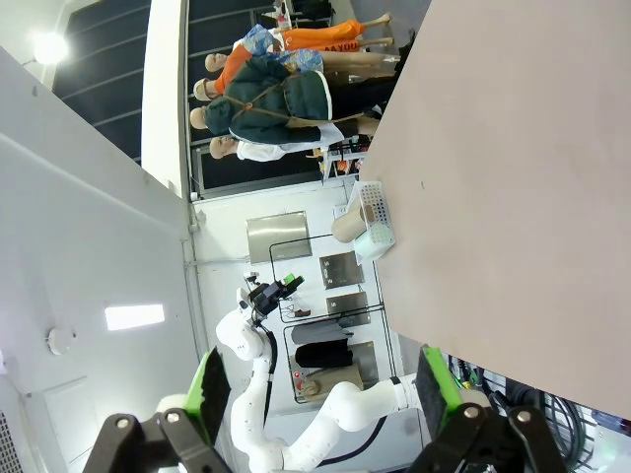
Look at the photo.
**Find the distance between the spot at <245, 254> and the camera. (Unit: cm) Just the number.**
416.8

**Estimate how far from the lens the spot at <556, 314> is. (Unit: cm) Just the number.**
34.1

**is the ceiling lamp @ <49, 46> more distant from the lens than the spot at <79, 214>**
Yes

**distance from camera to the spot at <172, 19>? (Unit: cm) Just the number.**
368.8

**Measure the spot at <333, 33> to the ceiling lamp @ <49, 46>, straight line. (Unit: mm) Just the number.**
3399

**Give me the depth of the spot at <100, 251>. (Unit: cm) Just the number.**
214.2

